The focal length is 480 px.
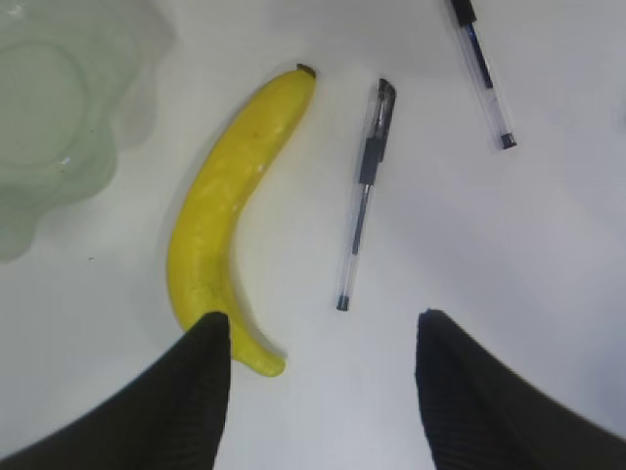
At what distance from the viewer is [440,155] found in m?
0.31

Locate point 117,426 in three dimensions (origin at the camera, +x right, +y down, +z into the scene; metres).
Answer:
(-0.029, 0.031, 0.072)

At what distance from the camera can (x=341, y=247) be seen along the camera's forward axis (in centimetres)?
31.9

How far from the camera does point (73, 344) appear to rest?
13.37 inches

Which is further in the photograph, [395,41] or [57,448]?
[395,41]

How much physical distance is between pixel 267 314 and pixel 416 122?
0.528ft

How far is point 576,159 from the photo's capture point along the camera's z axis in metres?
0.30

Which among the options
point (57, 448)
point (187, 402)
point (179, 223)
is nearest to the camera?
point (57, 448)

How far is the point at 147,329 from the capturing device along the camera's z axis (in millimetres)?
334

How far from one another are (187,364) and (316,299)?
232 mm

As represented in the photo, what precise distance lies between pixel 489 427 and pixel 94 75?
34.7cm

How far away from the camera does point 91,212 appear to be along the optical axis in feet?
1.11

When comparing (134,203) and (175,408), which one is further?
(134,203)

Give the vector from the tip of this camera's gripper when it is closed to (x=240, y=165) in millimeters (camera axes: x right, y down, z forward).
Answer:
(-47, -64, 173)

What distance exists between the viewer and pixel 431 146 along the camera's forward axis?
31.3cm

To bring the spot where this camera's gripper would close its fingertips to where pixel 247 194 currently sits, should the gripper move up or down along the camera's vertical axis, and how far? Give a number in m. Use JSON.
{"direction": "up", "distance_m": 0.047}

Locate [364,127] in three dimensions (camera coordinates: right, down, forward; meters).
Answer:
(0.034, -0.060, 0.318)

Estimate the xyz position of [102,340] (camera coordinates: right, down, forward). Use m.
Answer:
(-0.147, 0.085, 0.337)

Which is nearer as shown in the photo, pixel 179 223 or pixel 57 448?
pixel 57 448

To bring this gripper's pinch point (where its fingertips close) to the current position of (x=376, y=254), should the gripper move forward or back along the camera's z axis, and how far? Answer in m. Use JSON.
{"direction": "forward", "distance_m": 0.196}

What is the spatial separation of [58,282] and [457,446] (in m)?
0.33

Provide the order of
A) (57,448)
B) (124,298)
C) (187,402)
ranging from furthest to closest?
(124,298)
(187,402)
(57,448)

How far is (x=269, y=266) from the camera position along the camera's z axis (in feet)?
1.06

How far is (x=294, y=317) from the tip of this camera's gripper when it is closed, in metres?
0.20

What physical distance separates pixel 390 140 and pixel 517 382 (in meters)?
0.25

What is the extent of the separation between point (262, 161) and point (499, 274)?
0.543 ft

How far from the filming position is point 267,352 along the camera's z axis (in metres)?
0.32
